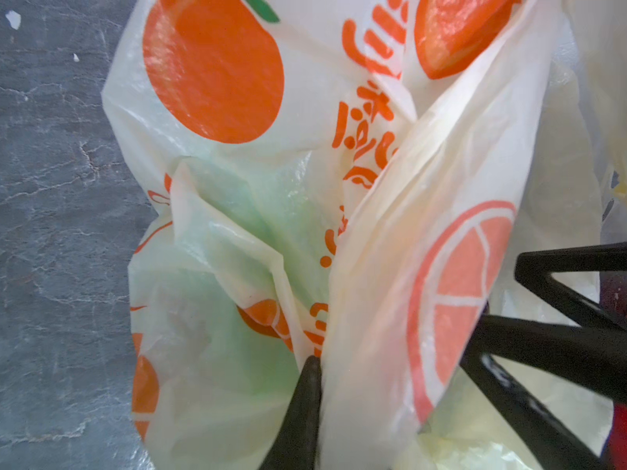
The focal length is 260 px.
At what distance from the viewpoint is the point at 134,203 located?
0.15 m

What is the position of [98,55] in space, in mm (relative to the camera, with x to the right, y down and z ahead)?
(-125, -98, 156)

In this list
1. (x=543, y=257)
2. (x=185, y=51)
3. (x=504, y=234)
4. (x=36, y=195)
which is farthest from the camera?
(x=36, y=195)

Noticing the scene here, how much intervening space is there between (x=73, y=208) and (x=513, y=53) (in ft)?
0.63

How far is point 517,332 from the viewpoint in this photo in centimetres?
7.1

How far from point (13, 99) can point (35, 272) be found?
0.09 m

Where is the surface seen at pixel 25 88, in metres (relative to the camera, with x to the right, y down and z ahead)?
(-0.154, -0.074, 0.145)

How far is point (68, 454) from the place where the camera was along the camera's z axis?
0.13 metres

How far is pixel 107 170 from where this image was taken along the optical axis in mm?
148

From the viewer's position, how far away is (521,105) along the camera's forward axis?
0.184 feet

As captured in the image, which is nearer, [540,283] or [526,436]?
[526,436]

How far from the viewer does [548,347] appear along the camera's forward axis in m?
0.07

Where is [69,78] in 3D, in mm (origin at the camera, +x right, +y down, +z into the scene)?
(-137, -82, 150)

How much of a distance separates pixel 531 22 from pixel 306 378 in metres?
0.10

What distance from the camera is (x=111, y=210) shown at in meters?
0.15

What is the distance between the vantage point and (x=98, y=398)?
13.4 cm

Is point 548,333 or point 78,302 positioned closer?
point 548,333

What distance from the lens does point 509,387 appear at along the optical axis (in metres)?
0.08

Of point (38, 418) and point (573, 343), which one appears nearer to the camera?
point (573, 343)

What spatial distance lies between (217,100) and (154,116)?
0.071 ft

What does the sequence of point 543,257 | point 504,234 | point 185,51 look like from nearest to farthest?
point 504,234 → point 185,51 → point 543,257

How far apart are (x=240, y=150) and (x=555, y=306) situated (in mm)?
155

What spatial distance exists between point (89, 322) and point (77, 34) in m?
0.15
